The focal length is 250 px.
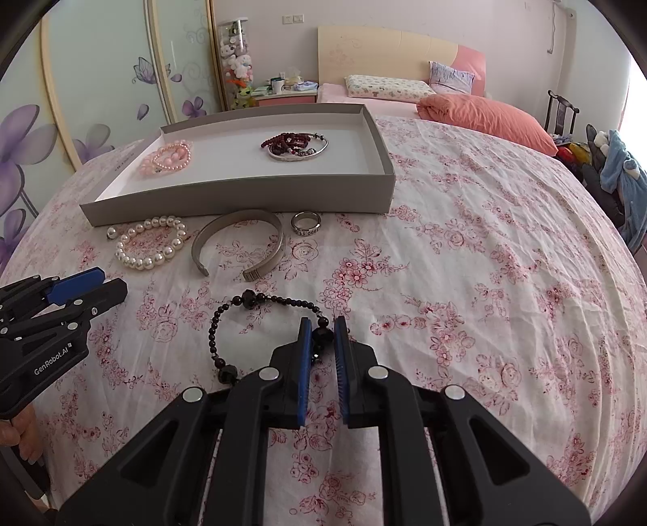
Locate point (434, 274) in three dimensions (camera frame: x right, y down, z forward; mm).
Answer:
(73, 7, 151)

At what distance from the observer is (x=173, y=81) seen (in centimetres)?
106.6

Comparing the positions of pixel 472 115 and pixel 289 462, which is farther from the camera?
pixel 472 115

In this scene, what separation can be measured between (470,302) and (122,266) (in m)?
0.26

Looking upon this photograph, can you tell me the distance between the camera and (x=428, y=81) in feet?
5.15

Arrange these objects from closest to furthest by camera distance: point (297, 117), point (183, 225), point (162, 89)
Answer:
1. point (183, 225)
2. point (297, 117)
3. point (162, 89)

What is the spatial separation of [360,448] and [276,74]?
2355 millimetres

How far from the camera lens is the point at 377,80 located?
1.46 m

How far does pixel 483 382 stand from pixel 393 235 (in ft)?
0.38

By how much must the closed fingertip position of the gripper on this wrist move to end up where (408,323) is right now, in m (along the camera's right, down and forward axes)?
(0.046, -0.003, 0.001)

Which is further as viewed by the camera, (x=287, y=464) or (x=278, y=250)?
(x=278, y=250)

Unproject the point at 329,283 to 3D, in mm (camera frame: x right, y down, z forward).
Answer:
(4, 12, 149)

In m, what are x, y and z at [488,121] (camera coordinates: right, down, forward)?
(0.744, -0.637, 0.804)

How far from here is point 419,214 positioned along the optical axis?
0.19 meters

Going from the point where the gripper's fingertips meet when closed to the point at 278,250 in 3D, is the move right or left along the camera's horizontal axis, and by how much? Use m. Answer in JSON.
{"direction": "left", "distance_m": 0.029}

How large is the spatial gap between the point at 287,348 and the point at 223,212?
13.8cm

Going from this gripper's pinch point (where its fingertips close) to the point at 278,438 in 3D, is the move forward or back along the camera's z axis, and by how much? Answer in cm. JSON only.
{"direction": "back", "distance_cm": 3.6}

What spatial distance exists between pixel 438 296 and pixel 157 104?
1681 mm

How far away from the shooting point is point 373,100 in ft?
4.46

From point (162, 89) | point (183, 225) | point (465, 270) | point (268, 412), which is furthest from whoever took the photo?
point (162, 89)

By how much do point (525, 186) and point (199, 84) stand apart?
2.08m

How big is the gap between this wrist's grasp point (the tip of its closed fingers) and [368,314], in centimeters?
2.6

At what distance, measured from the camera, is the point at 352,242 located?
0.558 feet

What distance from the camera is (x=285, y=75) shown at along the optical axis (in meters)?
1.66

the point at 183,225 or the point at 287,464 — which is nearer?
the point at 287,464

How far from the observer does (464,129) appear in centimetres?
34.4

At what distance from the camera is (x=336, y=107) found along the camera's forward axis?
0.30 meters
